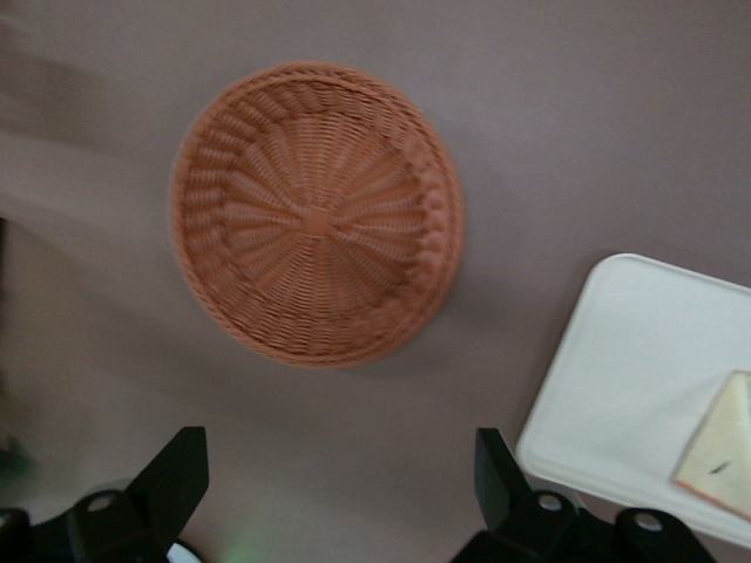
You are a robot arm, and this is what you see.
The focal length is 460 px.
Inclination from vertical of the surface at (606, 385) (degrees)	89
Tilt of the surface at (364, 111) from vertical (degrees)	26
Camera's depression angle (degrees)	74
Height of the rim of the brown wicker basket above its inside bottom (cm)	4.2
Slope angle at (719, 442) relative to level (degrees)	4
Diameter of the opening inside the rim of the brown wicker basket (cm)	27.4
